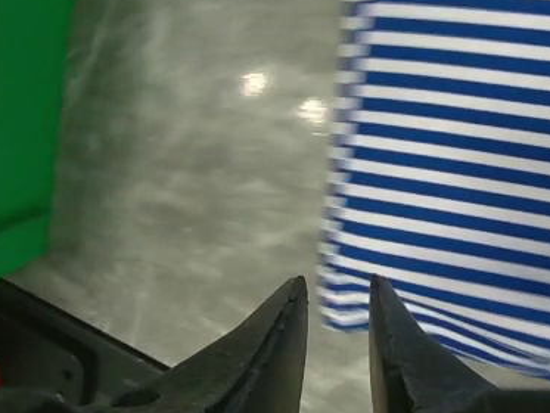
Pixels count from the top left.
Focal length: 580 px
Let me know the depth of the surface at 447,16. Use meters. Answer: That's 0.196 m.
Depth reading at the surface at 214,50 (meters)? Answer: Looks like 0.244 m.
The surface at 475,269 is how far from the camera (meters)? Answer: Estimated at 0.216 m.
